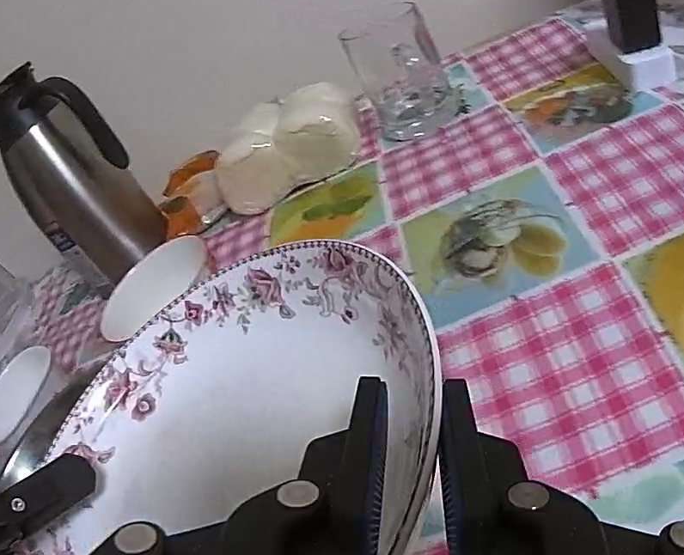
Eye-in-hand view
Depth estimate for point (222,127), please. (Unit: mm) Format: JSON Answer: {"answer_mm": 676}
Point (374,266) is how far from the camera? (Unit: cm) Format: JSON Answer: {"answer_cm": 16.7}
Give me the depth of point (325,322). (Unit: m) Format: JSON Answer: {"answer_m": 0.191}
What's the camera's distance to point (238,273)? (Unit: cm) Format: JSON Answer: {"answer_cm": 21.4}
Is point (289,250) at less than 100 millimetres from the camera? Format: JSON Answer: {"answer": false}
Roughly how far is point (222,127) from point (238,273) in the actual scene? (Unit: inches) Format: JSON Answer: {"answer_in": 20.3}
